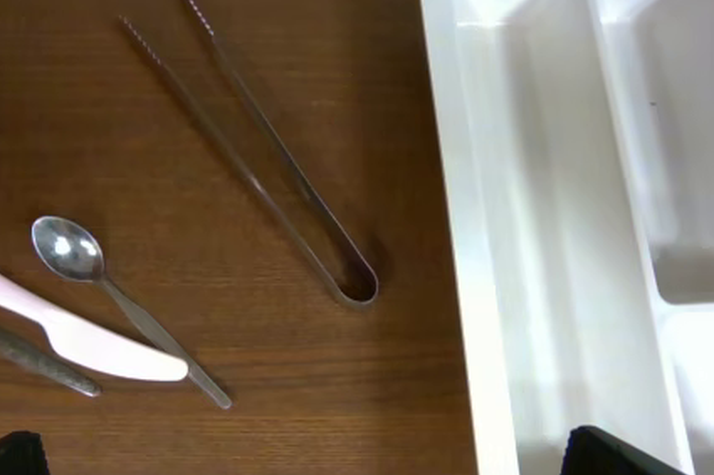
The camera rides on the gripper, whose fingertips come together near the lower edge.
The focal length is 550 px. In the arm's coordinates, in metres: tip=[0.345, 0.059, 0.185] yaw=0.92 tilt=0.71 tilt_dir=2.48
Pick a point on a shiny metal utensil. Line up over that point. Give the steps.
Shiny metal utensil: at (358, 296)
Going straight down, the gripper lands at: (302, 424)
Gap right in the picture: about 0.030 m
Gap up in the picture: about 0.068 m
Picture right, in the arm's axes = (cos(yaw), sin(yaw)) = (cos(0.92), sin(0.92)) = (0.606, 0.796)
Picture up, in the arm's axes = (-sin(yaw), cos(yaw)) = (-0.796, 0.606)
Move = gap right * picture right + gap up * picture up = 0.030 * (0.606, 0.796) + 0.068 * (-0.796, 0.606) = (-0.036, 0.065) m
Goal = tip + move = (0.345, 0.059) + (-0.036, 0.065) = (0.309, 0.124) m
Distance to move = sqrt((-0.036)^2 + 0.065^2) = 0.074 m
Lined up to begin with (within 0.02 m)? 0.074 >= 0.02, so no
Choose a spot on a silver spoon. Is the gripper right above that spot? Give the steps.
Silver spoon: at (66, 245)
Going straight down, the gripper lands at: (302, 424)
Gap right in the picture: about -0.124 m
Gap up in the picture: about 0.089 m
Picture right, in the arm's axes = (cos(yaw), sin(yaw)) = (cos(0.92), sin(0.92)) = (0.606, 0.796)
Picture up, in the arm's axes = (-sin(yaw), cos(yaw)) = (-0.796, 0.606)
Move = gap right * picture right + gap up * picture up = -0.124 * (0.606, 0.796) + 0.089 * (-0.796, 0.606) = (-0.146, -0.045) m
Goal = tip + move = (0.345, 0.059) + (-0.146, -0.045) = (0.199, 0.014) m
Distance to move = sqrt((-0.146)^2 + (-0.045)^2) = 0.153 m
Lined up (within 0.02 m)? 0.153 >= 0.02, so no
